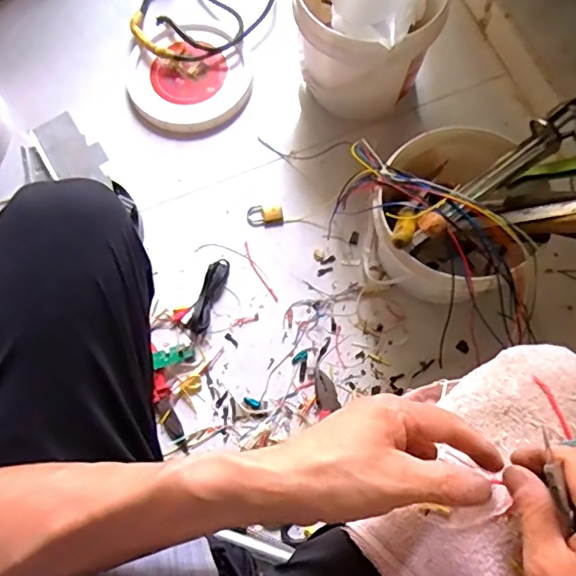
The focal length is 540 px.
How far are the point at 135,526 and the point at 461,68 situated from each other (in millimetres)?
968

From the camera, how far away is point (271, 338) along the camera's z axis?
838 mm

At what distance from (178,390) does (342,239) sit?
0.35 m

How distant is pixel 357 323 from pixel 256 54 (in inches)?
20.87

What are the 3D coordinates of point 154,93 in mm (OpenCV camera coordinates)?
(-241, -351, 974)

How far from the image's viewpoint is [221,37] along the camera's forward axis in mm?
1000

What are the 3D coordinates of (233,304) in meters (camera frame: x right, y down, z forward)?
(-0.087, 0.026, 0.857)

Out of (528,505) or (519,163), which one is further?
(519,163)

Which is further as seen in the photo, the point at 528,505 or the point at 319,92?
the point at 319,92

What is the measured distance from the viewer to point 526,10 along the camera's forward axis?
90.6cm

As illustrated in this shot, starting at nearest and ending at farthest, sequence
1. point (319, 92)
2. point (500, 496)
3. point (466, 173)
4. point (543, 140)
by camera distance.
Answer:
point (500, 496)
point (543, 140)
point (466, 173)
point (319, 92)

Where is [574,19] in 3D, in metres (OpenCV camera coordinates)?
(0.477, -0.445, 0.899)

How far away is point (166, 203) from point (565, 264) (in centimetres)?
65.1

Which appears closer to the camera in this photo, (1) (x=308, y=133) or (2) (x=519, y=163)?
(2) (x=519, y=163)

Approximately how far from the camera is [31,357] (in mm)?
416

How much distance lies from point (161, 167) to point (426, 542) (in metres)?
0.75

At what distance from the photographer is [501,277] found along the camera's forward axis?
71.3 cm

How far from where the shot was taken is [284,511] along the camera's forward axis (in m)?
0.32

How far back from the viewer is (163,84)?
0.97 meters

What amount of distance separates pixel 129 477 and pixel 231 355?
50.7 centimetres

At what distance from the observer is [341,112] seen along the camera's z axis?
917mm

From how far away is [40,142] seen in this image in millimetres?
917

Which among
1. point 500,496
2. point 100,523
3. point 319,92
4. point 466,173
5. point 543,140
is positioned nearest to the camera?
point 100,523
